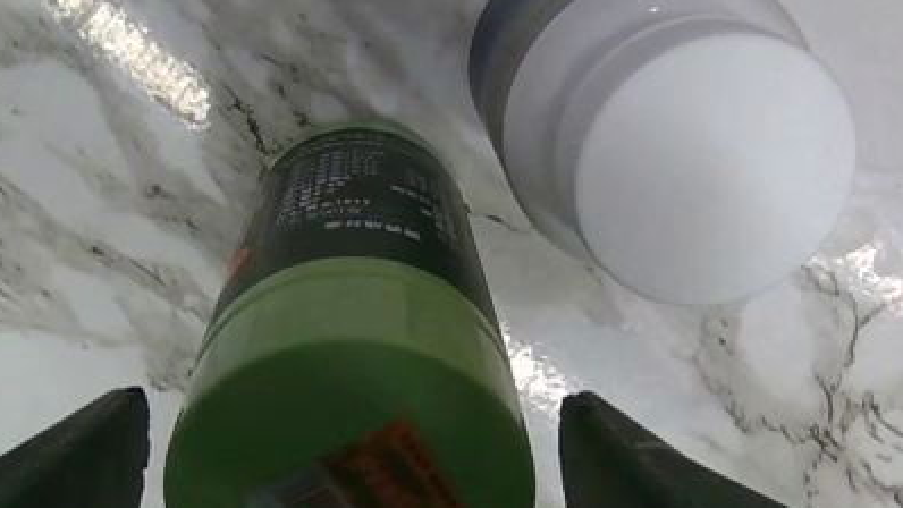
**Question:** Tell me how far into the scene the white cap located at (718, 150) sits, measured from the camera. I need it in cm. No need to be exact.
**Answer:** 12 cm

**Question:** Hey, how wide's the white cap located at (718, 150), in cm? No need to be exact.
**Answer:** 4 cm

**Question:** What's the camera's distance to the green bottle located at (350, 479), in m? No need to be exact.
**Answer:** 0.11 m

